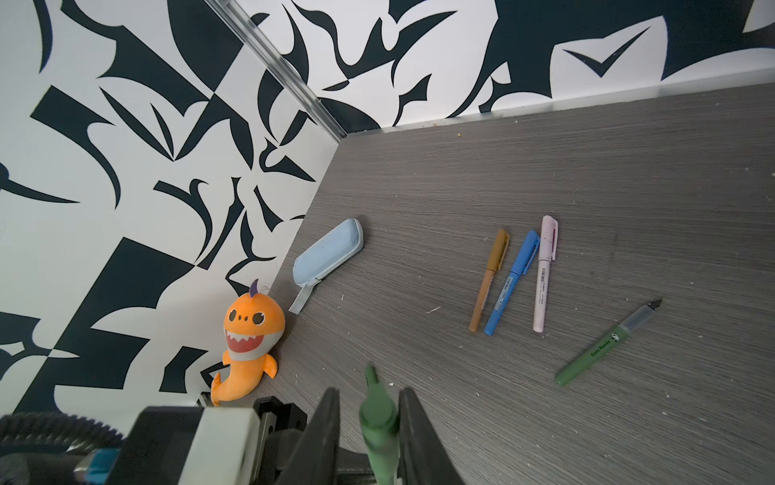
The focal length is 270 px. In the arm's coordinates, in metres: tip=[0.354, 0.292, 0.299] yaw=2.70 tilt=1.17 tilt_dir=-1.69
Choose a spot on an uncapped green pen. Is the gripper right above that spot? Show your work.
Uncapped green pen: at (608, 342)
Going straight down, the gripper lands at: (534, 430)
Gap right in the picture ≈ 0.091 m
Gap up in the picture ≈ 0.068 m
Picture right, in the arm's axes = (cos(yaw), sin(yaw)) = (cos(2.70), sin(2.70)) = (-0.904, 0.427)
Picture up, in the arm's axes = (-sin(yaw), cos(yaw)) = (-0.427, -0.904)
Move = gap right × picture right + gap up × picture up = 0.091 × (-0.904, 0.427) + 0.068 × (-0.427, -0.904) = (-0.111, -0.023) m
Target = tip + move = (0.354, 0.292) + (-0.111, -0.023) = (0.243, 0.269) m
Length of the move = √((-0.111)² + (-0.023)²) = 0.113 m
Lined up (within 0.02 m)? 0.113 ≥ 0.02, so no
